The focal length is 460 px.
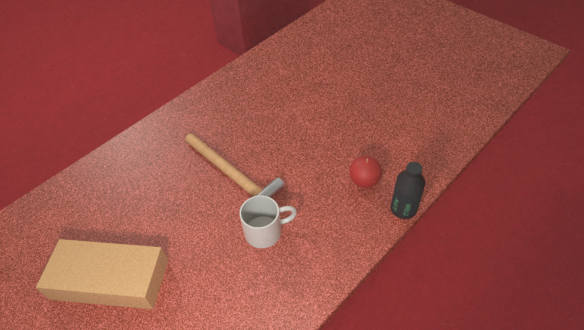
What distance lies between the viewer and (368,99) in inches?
47.29

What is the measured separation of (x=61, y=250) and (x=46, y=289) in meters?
0.077

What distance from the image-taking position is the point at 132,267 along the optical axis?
0.859 m

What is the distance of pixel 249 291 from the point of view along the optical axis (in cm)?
88.0

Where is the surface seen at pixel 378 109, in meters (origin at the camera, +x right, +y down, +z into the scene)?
(0.221, -0.141, 1.176)

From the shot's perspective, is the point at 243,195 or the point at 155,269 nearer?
the point at 155,269

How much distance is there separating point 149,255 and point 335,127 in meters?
0.533

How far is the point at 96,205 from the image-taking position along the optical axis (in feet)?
3.352

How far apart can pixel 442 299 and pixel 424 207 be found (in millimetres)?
884

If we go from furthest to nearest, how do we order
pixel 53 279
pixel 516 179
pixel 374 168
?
pixel 516 179 → pixel 374 168 → pixel 53 279

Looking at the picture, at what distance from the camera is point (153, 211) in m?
1.006

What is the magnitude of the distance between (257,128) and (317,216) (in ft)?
0.982

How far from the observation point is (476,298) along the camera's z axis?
1.714 metres

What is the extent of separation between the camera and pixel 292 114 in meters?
1.177

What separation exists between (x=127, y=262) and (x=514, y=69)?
1085mm

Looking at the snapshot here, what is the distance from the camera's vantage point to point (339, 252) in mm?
924

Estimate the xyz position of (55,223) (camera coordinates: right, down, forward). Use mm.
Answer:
(-512, 127, 996)

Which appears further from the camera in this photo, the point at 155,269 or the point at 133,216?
the point at 133,216

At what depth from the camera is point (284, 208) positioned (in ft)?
3.003

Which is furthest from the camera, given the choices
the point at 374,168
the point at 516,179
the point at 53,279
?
the point at 516,179

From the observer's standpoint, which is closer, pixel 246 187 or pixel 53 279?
pixel 53 279

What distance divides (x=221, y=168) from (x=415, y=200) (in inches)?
17.06

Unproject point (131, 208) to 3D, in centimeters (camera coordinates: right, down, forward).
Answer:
(-35.4, 9.6, 101.3)
